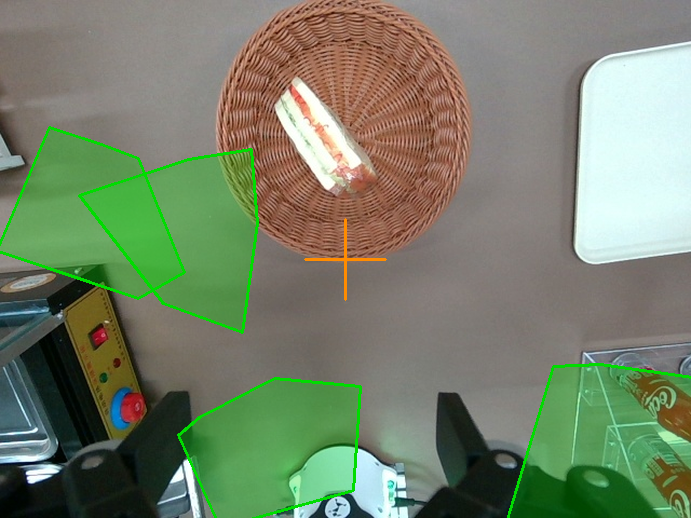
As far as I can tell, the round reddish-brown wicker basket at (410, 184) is 537 millimeters from the camera.
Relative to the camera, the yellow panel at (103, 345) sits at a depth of 578 millimeters.
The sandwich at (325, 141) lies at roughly 433 millimeters from the camera.
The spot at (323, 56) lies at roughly 488 millimeters from the camera.
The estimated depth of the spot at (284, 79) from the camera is 496 millimeters.
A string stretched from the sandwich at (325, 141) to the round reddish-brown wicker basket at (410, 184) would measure 148 millimeters.
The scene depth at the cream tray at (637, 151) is 532 millimeters.
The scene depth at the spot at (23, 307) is 491 millimeters.
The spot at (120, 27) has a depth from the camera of 491 millimeters.
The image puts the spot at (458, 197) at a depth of 556 millimeters.
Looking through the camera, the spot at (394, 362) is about 651 millimeters away.
